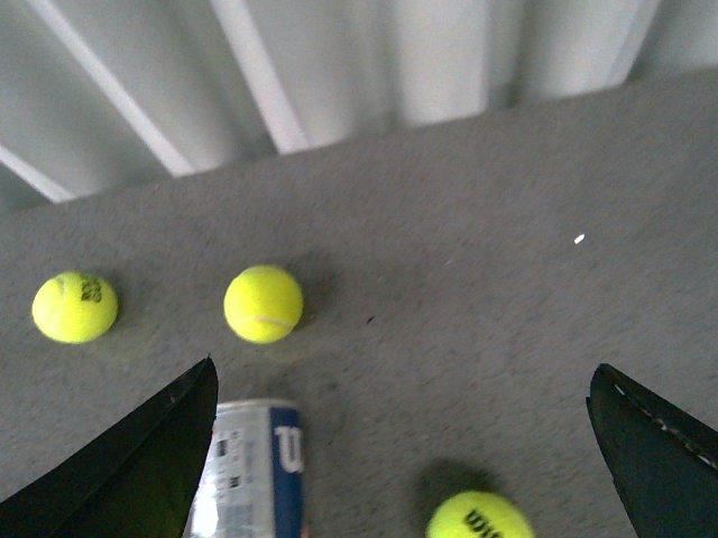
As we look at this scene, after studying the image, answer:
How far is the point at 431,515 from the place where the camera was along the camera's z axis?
0.336 meters

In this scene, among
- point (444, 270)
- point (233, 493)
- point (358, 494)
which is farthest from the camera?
point (444, 270)

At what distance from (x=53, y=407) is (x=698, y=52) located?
0.771m

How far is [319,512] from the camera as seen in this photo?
349 millimetres

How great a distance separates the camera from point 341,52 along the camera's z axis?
1.400 ft

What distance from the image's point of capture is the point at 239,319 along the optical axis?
0.383 metres

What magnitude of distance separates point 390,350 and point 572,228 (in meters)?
0.221

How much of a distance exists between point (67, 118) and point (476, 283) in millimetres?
455

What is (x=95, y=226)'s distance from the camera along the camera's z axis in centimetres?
55.9

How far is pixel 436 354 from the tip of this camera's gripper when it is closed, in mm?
310

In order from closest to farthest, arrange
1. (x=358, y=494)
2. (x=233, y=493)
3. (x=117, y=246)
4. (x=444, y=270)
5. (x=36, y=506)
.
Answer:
1. (x=36, y=506)
2. (x=233, y=493)
3. (x=358, y=494)
4. (x=444, y=270)
5. (x=117, y=246)

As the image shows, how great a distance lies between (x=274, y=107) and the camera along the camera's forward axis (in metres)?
0.450

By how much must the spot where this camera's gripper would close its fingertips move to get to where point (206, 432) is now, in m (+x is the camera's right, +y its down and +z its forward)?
(-0.041, 0.012, -0.005)

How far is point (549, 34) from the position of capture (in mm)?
446

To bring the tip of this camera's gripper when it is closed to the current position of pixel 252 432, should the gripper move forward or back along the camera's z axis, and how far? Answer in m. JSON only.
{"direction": "forward", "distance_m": 0.235}

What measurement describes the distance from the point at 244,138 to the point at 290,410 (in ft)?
1.040

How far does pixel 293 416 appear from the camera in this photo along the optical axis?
0.366 metres

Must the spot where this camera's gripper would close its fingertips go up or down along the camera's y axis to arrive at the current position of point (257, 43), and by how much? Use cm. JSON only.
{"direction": "up", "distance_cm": 22.1}

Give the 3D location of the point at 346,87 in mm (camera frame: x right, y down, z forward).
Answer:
(-14, -192, 458)

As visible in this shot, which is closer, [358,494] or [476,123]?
[358,494]

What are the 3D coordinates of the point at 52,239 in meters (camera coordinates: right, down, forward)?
(-0.390, -0.044, 0.561)

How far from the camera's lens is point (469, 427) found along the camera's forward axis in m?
0.363

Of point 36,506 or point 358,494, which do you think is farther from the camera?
point 358,494

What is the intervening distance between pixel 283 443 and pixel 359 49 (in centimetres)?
36.6

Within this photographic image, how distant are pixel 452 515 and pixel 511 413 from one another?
0.099 metres

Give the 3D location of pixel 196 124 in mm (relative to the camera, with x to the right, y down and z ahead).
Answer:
(-172, -159, 471)

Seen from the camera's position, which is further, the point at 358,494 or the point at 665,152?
the point at 665,152
